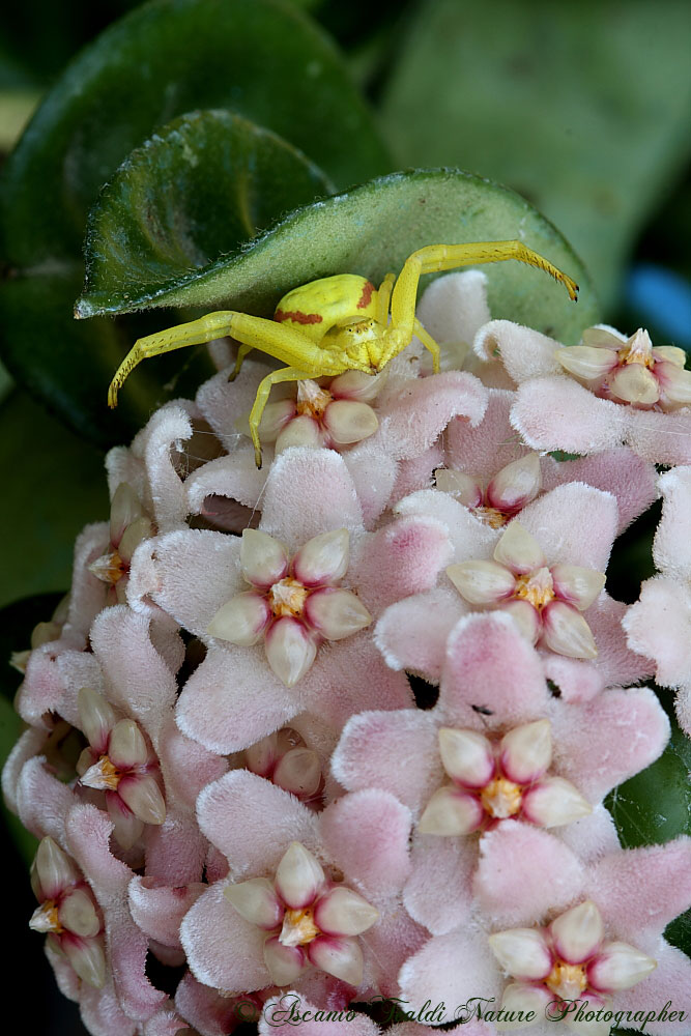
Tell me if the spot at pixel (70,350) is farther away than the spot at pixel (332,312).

Yes.

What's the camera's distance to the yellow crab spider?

8.1 centimetres, roughly.

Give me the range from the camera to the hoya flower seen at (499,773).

Estimated at 7.0 centimetres.

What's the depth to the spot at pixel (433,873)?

That's 7.1 centimetres.

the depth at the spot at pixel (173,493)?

Estimated at 8.0 centimetres.

